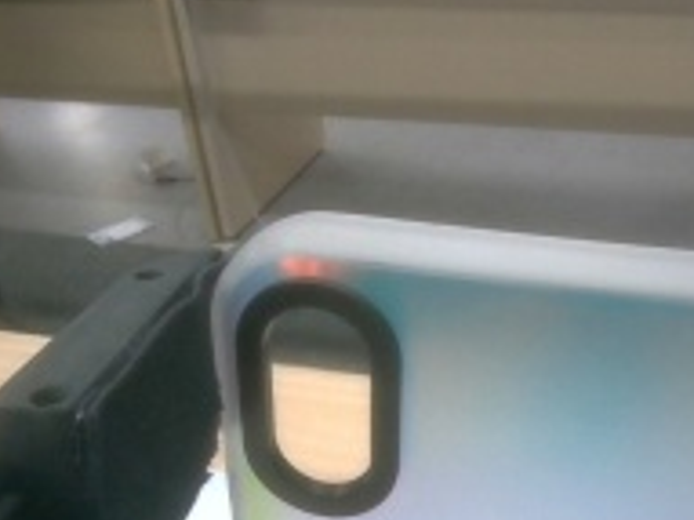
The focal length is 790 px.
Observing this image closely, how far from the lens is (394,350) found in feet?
0.26

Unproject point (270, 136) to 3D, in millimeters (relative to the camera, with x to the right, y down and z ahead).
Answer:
(-182, -307, 1988)

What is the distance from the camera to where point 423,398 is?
82mm

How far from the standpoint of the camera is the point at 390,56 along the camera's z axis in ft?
5.06

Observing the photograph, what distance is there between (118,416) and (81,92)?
186.0 cm

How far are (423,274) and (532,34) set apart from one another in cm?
145.4

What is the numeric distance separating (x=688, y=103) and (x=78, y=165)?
172.2 centimetres

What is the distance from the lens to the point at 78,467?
0.240 ft

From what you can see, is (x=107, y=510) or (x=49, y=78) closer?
(x=107, y=510)

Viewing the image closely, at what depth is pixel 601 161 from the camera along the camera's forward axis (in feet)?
6.80

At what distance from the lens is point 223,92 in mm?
1709

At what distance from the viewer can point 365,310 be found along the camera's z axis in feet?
0.26

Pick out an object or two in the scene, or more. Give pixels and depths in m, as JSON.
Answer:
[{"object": "phone case", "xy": [550, 460], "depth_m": 0.082}]

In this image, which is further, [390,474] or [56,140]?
[56,140]

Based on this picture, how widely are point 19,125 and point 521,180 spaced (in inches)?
65.83

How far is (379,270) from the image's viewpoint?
7.8 cm

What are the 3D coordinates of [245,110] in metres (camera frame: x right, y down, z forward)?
(-0.211, -0.320, 1.724)

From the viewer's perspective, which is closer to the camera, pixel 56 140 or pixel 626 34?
pixel 626 34
